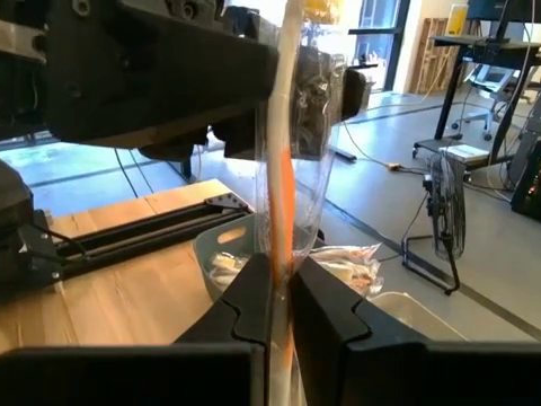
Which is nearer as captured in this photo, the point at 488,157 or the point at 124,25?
the point at 124,25

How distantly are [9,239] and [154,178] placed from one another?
92.15 inches

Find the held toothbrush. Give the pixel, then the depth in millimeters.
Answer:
[277, 193], 95 millimeters

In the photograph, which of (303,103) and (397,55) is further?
(397,55)

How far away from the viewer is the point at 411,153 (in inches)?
130.53

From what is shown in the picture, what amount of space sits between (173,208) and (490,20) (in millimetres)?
2763

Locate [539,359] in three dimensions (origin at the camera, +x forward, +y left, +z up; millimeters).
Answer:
(36, -26, -15)

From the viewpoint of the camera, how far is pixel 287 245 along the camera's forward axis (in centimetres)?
9.6

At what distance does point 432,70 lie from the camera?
5197mm

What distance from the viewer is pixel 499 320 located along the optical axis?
5.478 feet

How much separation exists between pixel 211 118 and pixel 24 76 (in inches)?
2.86

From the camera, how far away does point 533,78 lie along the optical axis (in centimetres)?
287.7

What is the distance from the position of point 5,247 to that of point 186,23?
1.584 feet

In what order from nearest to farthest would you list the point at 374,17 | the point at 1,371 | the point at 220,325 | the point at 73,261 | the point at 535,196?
the point at 1,371 < the point at 220,325 < the point at 73,261 < the point at 535,196 < the point at 374,17

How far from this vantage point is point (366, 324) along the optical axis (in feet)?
0.211

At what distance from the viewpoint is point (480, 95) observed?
4.258 m

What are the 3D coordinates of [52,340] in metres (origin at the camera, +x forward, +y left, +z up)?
(0.412, 0.257, -0.162)

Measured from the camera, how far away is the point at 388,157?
10.555ft
